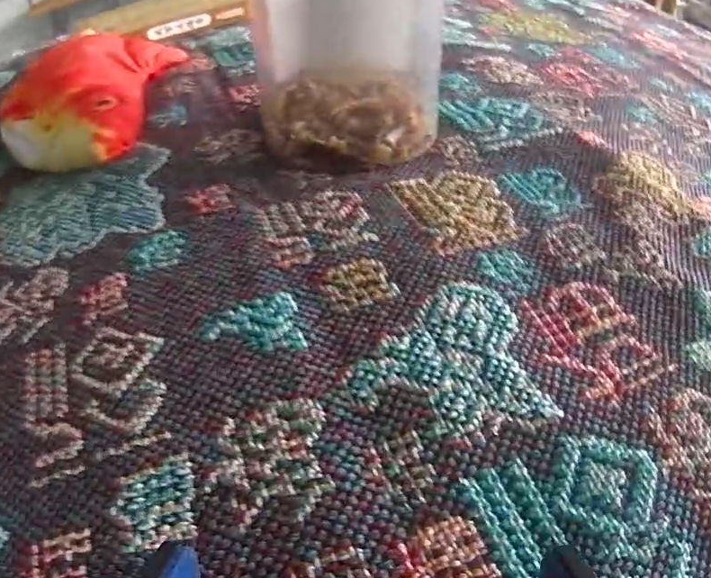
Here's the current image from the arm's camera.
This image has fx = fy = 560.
**What's the distance from my viewpoint to the fish at (75, 106)?
[A] 448 mm
[B] 235 mm**
B

**What's the distance from my viewpoint to the point at (404, 320)?
[A] 80 mm
[B] 173 mm**
B

**What's the distance from my viewpoint to the point at (661, 141)?
[A] 282 mm
[B] 153 mm**
A

